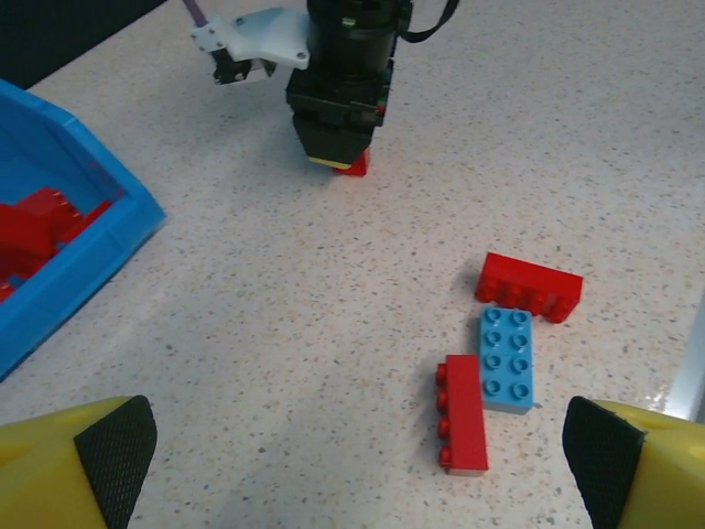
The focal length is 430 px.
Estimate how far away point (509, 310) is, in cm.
28.4
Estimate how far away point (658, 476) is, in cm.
6.6
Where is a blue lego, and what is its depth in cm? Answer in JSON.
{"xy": [505, 330], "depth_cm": 27.6}
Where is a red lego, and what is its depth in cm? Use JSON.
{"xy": [514, 283], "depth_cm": 28.1}
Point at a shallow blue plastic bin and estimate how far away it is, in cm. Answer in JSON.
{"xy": [47, 149], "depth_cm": 35.1}
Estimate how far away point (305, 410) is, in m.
0.279
